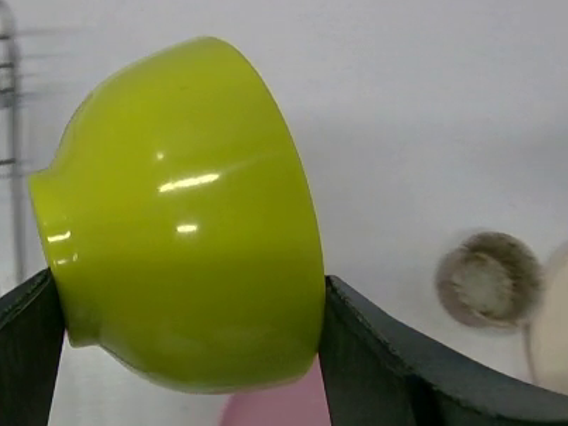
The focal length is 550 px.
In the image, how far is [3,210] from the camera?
407 millimetres

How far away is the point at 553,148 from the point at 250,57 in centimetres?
28.4

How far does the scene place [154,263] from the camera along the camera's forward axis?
124 mm

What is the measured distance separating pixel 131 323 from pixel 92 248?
2.0cm

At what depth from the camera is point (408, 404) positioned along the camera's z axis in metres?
0.084

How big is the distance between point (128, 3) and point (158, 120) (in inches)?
15.97

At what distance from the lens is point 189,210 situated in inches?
4.86

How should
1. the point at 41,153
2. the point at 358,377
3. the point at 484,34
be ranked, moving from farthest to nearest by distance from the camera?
the point at 484,34 → the point at 41,153 → the point at 358,377

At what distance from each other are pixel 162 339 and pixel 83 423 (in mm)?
297

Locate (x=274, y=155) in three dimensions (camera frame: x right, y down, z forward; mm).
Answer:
(-3, -13, 128)

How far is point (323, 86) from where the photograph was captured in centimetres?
49.7

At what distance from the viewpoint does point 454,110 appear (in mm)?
517

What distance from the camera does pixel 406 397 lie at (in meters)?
0.085

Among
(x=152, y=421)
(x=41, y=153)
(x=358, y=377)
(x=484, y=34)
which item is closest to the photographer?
(x=358, y=377)

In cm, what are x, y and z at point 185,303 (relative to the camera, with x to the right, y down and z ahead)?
(-2.3, 2.1, 12.7)

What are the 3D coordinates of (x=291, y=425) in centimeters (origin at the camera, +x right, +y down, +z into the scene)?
(0.4, 15.5, 40.3)

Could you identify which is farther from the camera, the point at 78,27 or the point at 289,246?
the point at 78,27

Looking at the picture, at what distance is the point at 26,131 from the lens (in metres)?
0.429

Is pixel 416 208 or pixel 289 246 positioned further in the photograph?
pixel 416 208

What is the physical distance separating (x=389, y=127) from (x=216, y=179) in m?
0.394

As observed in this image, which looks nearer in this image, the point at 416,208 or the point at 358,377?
the point at 358,377

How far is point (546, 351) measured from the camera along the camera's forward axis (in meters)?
0.460

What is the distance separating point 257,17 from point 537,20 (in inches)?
10.87
